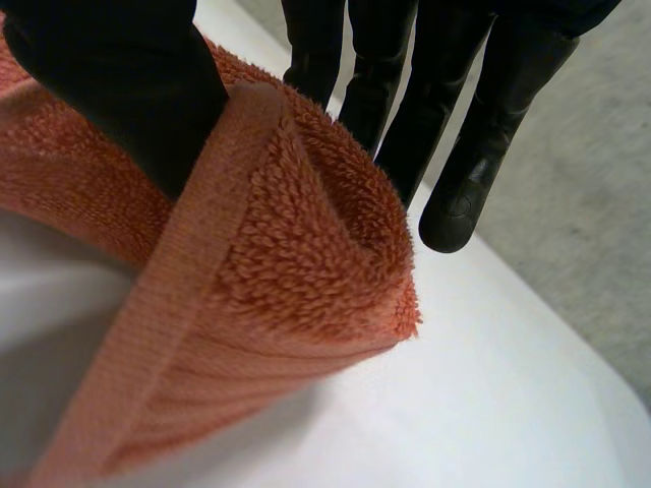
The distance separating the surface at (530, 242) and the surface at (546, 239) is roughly 2.3 centimeters.
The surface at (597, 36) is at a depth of 54.3 centimeters.
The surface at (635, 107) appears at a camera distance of 53.9 centimeters.
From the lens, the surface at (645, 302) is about 57.4 centimeters away.
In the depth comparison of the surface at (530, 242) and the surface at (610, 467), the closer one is the surface at (610, 467).
